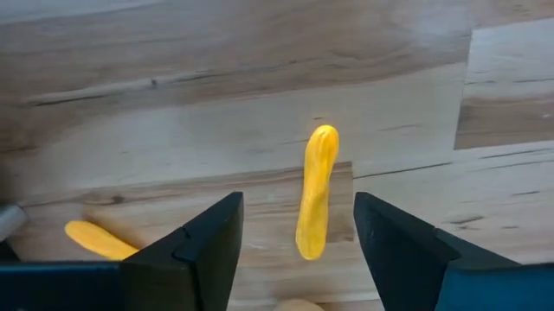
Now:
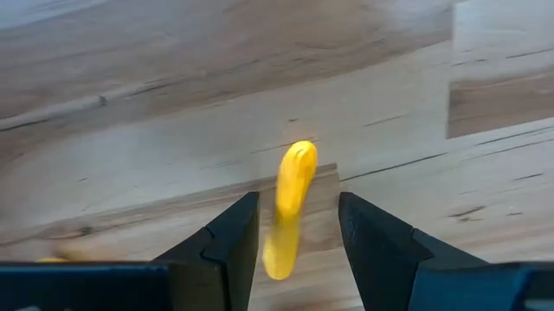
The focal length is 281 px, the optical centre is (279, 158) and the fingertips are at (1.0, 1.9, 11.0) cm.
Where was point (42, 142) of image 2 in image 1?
[96, 115]
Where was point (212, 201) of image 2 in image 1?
[239, 184]
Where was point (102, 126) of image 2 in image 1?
[150, 106]
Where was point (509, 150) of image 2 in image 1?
[510, 166]
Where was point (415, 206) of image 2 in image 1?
[419, 208]
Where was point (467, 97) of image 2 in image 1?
[475, 113]
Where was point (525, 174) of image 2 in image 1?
[524, 191]
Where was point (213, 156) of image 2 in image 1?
[244, 144]
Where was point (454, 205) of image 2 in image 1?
[455, 212]
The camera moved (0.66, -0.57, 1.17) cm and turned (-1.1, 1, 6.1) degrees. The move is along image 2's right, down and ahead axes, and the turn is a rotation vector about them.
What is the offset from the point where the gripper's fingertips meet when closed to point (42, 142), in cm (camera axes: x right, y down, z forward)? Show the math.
Match in image 1: (96, 115)
Lens distortion: small
Corrected for the turn = (96, 115) rotated by (1.1, -1, -6.1) degrees = (85, 129)
Parallax in x = 85 - 42 = 43 px
Pixels from centre = 85 - 279 = -194 px
Depth = (focal length * move right - pixels from centre * move ahead) / parallax = (281 * 0.66 - (-194) * 1.17) / 43 = (185.46 - (-226.98)) / 43 = 412.44 / 43 = 9.6 cm
Right of the camera = (x - centre x) * depth / focal length = (42 - 279) * 9.6 / 281 = -8.1 cm
Down from the camera = (y - centre y) * depth / focal length = (142 - 158) * 9.6 / 281 = -0.5 cm
From the fingertips = (right, down, depth) - fingertips = (-8.1, -0.5, 9.6) - (1.0, 1.9, 11.0) = (-9.1, -2.4, -1.4) cm
Would closing now pinch that exact spot? no
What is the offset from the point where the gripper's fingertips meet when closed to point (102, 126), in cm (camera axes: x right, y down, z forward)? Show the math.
Match in image 1: (150, 106)
Lens distortion: small
Corrected for the turn = (150, 106) rotated by (1.1, -1, -6.1) degrees = (138, 114)
Parallax in x = 138 - 102 = 36 px
Pixels from centre = 138 - 279 = -141 px
Depth = (focal length * move right - pixels from centre * move ahead) / parallax = (281 * 0.66 - (-141) * 1.17) / 36 = (185.46 - (-164.97)) / 36 = 350.43 / 36 = 9.7 cm
Right of the camera = (x - centre x) * depth / focal length = (102 - 279) * 9.7 / 281 = -6.1 cm
Down from the camera = (y - centre y) * depth / focal length = (126 - 158) * 9.7 / 281 = -1.1 cm
From the fingertips = (right, down, depth) - fingertips = (-6.1, -1.1, 9.7) - (1.0, 1.9, 11.0) = (-7.1, -3.0, -1.3) cm
Would closing now pinch that exact spot? no
